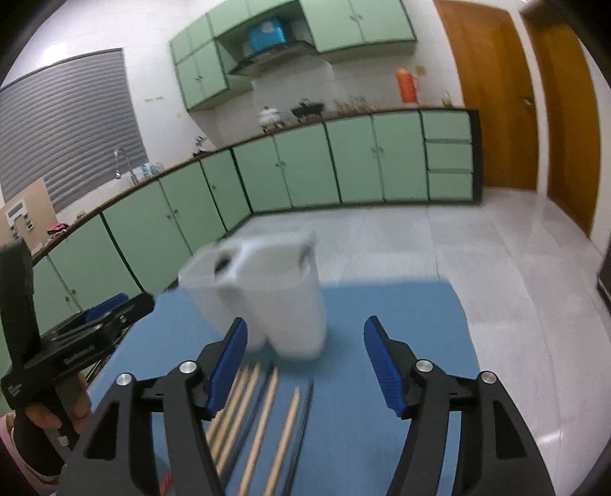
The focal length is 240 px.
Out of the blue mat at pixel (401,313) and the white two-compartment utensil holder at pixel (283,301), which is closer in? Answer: The white two-compartment utensil holder
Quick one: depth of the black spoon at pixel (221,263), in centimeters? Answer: 27.4 centimeters
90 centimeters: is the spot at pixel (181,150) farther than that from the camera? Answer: Yes
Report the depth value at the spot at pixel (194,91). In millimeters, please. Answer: 1794 millimeters
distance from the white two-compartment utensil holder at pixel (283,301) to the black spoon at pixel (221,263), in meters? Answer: 0.113 meters
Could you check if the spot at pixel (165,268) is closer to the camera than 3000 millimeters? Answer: Yes
